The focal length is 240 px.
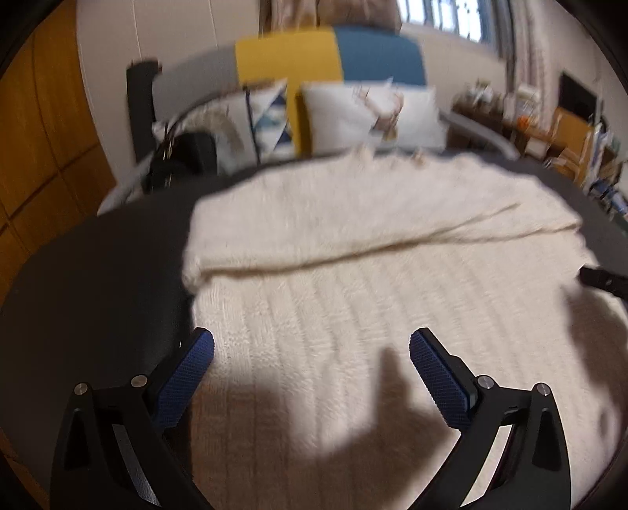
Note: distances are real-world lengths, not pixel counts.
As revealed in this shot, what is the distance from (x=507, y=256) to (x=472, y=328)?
0.350ft

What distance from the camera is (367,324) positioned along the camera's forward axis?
14.2 cm

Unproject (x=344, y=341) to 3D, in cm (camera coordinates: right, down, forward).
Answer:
(2.0, 4.5, 13.2)

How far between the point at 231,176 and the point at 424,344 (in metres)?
0.383

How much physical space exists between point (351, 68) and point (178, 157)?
0.684m

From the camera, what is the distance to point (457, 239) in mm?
189

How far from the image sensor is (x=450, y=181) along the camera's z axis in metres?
0.246

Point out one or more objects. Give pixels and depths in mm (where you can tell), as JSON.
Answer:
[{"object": "dark table", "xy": [98, 275]}, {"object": "triangle-patterned pillow", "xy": [271, 114], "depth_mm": 652}, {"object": "black bag", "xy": [185, 157], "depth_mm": 602}, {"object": "cream knit sweater", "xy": [353, 294], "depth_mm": 159}, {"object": "cluttered shelf", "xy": [550, 130]}]

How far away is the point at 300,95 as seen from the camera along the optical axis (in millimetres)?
709

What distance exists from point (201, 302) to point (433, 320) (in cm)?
15.6

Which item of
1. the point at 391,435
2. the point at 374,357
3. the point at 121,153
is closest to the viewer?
the point at 391,435

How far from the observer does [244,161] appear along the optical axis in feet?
2.342

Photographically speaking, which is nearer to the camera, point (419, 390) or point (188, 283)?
point (419, 390)

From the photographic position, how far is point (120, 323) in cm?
18.1

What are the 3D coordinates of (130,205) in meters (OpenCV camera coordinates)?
(-0.352, -0.112, 0.370)

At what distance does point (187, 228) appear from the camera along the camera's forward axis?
0.279 metres

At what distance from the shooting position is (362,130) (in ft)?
2.244

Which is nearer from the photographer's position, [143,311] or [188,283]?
[188,283]
